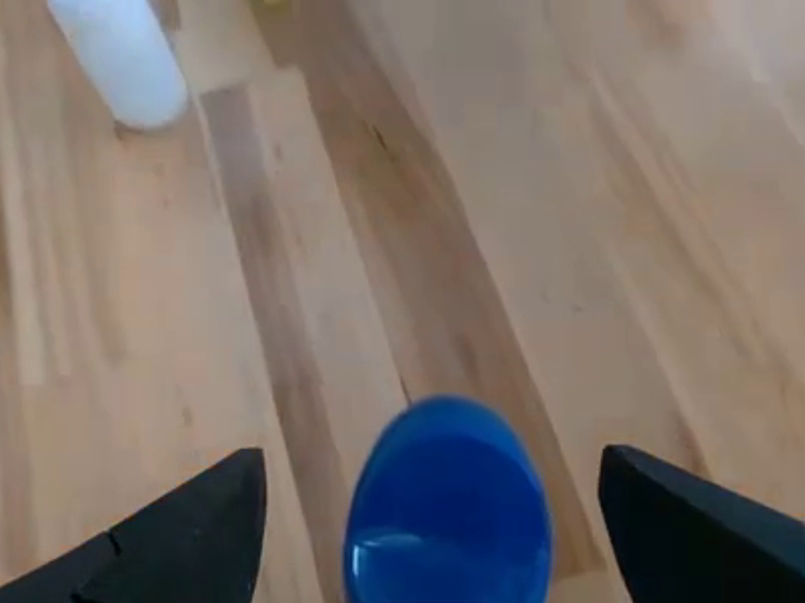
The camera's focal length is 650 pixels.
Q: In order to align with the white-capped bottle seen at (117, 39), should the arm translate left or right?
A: left
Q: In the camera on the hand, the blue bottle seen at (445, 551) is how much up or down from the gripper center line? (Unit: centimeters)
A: down: 1.9
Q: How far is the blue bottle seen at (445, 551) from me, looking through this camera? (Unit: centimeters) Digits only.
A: 12.0
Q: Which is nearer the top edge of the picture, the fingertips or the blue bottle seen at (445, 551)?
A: the fingertips
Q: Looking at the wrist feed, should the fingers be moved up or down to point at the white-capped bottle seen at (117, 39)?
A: up
